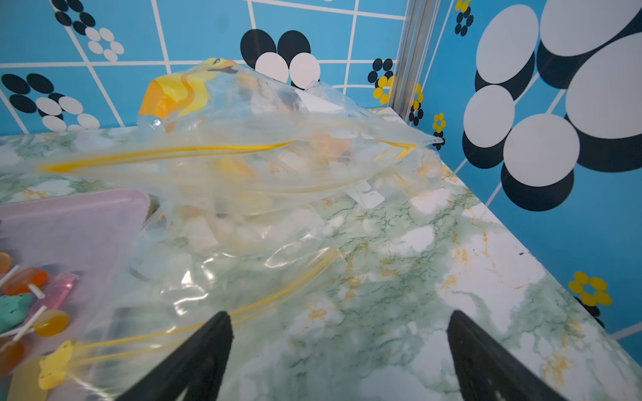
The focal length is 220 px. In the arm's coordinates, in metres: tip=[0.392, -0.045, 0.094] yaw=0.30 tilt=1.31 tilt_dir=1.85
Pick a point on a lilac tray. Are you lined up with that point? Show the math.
Lilac tray: pixel (74, 233)
Spot straight below the gripper: (325, 374)
Error right in the image ~ -0.231 m
Error up in the image ~ 0.091 m
Image right, in the arm's axes = (cos(yaw), sin(yaw)) = (cos(0.30), sin(0.30)) = (0.955, 0.296)
Image up, in the arm's axes = (-sin(yaw), cos(yaw)) = (-0.296, 0.955)
Move = error right * image right + error up * image up = -0.231 * (0.955, 0.296) + 0.091 * (-0.296, 0.955) = (-0.248, 0.019) m
Goal = tip + move = (0.392, -0.045) + (-0.248, 0.019) = (0.144, -0.026) m
Length of the move = sqrt((-0.248)**2 + 0.019**2) = 0.249 m
Lined up (within 0.02 m)? 0.249 >= 0.02, so no
